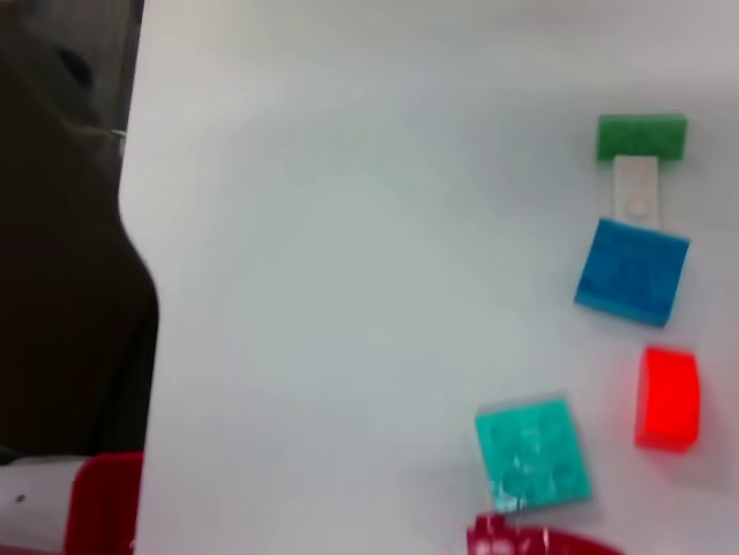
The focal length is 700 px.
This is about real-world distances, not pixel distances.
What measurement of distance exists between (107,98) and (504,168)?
1.207m

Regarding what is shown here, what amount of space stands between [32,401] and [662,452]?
0.844m

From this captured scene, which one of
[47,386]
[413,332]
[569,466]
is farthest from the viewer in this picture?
[47,386]

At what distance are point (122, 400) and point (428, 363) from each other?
91.9cm

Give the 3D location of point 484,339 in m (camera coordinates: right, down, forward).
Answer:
(0.040, 0.021, 0.256)

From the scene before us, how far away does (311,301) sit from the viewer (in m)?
0.271

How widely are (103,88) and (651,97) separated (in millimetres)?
1254

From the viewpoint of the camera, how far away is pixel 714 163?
27.3cm

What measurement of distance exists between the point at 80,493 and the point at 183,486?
1.724 ft

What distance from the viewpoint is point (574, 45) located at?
30.3cm

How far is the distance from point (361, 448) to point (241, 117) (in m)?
0.158

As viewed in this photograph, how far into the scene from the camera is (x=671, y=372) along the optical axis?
0.227 metres

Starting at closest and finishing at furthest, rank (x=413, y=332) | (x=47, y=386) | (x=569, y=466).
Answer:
(x=569, y=466) → (x=413, y=332) → (x=47, y=386)

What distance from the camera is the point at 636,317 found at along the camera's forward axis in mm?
247

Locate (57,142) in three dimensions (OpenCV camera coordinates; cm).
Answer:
(-39.0, -17.0, 86.3)

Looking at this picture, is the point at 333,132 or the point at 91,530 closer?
the point at 333,132

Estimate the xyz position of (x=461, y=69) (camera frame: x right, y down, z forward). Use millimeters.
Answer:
(37, -93, 307)

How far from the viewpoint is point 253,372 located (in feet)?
0.857

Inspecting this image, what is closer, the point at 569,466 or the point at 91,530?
the point at 569,466

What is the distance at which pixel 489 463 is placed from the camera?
22.7cm

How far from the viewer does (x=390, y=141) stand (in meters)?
0.297

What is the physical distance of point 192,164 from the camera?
0.305m

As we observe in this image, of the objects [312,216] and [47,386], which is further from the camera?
[47,386]
